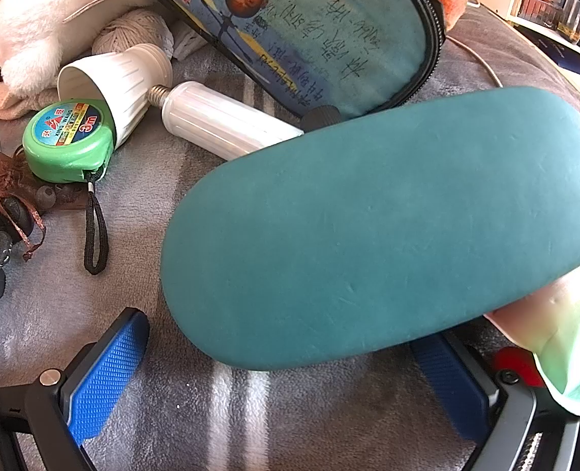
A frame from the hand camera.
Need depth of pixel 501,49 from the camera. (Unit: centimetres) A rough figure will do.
22 cm
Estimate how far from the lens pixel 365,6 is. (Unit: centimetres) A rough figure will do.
8 cm
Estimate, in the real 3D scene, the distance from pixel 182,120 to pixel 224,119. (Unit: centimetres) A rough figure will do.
2 cm
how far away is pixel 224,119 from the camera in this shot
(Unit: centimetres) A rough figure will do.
10 cm
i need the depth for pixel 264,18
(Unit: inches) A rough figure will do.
4 in
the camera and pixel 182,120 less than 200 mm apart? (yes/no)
yes
